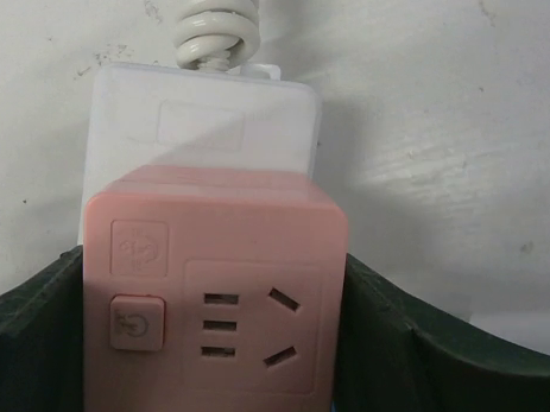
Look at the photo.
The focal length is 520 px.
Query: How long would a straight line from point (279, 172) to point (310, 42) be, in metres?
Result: Best guess: 0.087 metres.
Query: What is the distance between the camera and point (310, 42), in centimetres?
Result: Estimated at 21.8 centimetres.
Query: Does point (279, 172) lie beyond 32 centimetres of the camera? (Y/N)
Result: N.
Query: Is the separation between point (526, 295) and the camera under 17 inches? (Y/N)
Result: Y.
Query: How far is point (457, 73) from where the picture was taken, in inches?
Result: It's 7.7 inches away.
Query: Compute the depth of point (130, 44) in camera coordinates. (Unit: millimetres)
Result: Looks like 254 millimetres.
